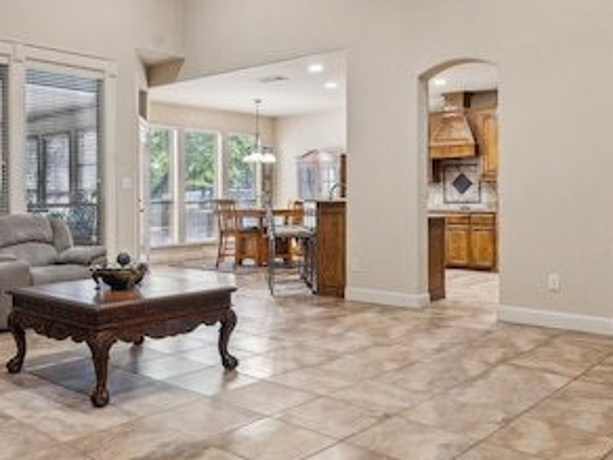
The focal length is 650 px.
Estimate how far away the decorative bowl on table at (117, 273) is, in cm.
380.5
